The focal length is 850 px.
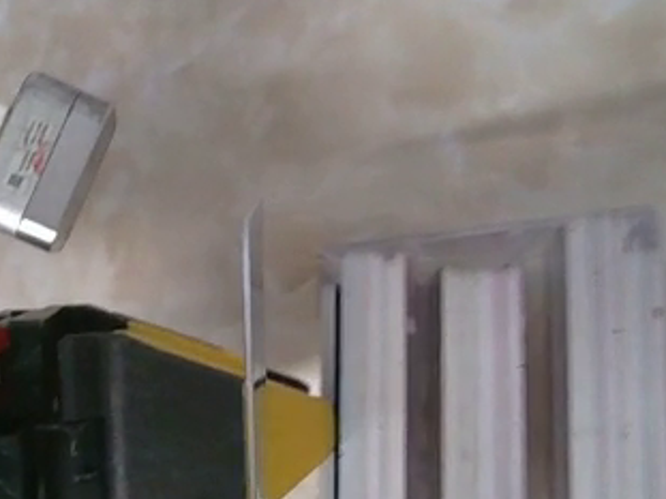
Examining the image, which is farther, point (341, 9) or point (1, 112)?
point (341, 9)

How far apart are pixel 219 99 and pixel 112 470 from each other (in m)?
0.190

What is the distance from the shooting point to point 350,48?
1.053 ft

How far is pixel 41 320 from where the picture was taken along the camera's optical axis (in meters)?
0.207

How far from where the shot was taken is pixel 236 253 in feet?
1.095

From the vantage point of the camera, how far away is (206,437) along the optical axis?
204 millimetres

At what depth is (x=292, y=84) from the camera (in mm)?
332

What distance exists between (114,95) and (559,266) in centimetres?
24.9

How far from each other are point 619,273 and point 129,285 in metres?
0.229

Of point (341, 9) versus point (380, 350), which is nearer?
point (380, 350)

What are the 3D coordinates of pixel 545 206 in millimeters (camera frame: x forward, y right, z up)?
(277, 67, 13)

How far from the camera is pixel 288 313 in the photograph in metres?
0.319

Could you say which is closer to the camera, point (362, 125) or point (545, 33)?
point (545, 33)

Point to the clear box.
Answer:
(542, 405)

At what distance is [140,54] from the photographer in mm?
375

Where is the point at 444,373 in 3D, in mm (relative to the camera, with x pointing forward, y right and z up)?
(212, 27, -31)

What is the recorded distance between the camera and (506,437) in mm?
204
